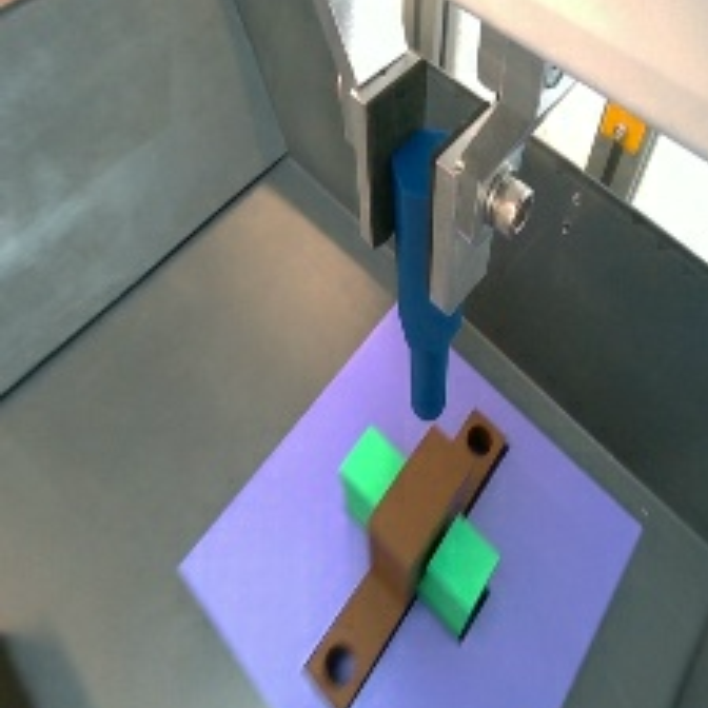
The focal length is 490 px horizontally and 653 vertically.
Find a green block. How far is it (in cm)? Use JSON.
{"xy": [459, 570], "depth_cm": 28.1}
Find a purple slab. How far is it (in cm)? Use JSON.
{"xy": [282, 561], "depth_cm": 33.5}
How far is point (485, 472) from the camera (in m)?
0.35
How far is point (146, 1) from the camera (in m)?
0.50
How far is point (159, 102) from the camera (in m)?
0.51
